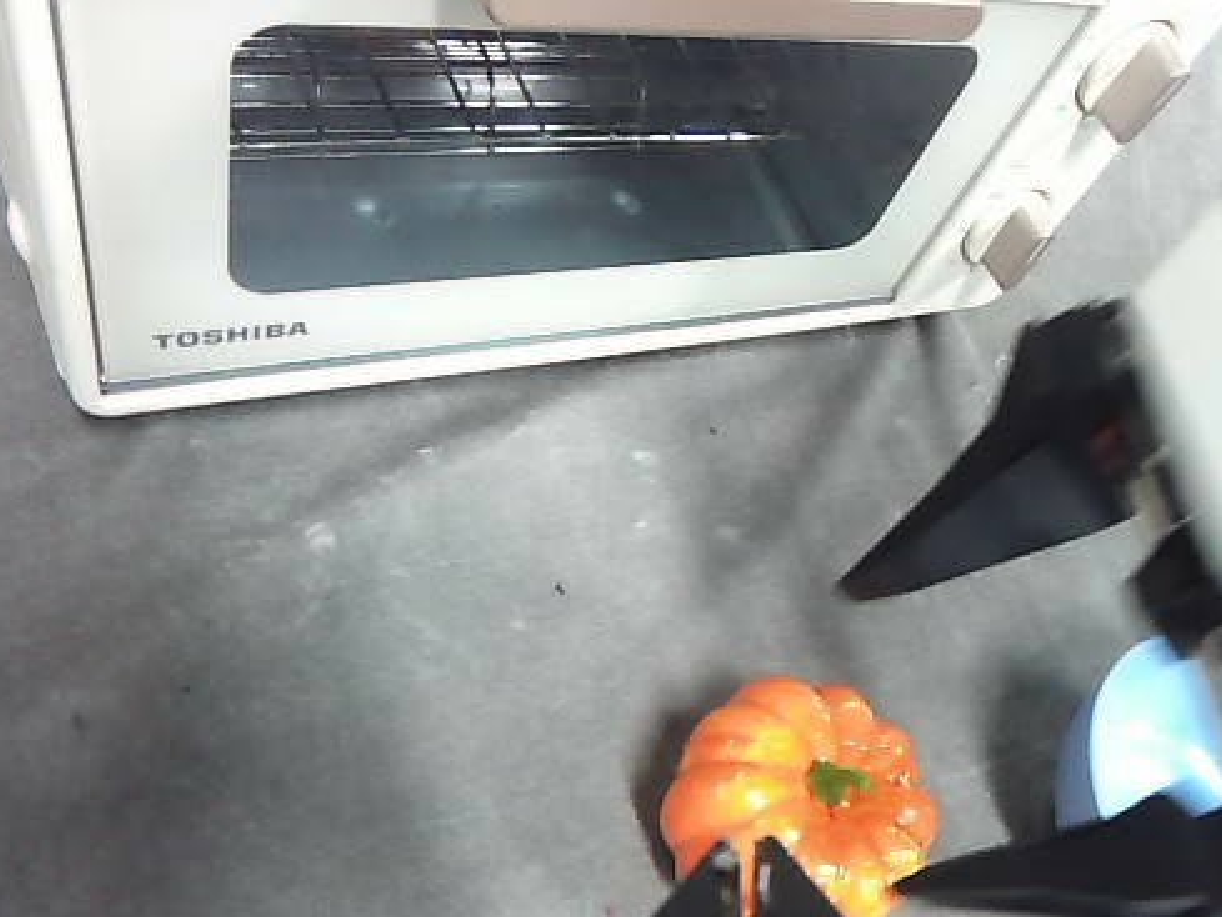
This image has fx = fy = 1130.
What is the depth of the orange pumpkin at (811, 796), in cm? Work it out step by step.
Physical span: about 8.1 cm
Edges: (682, 756), (932, 834)
Span in pixels = sqrt((932 - 682)^2 + (834 - 756)^2) = 262 px
Depth = focal length * physical span / span in pixels = 1130 * 8.1 / 262 = 34.9 cm
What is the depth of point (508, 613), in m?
0.375
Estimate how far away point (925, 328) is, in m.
0.524
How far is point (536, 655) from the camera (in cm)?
37.2
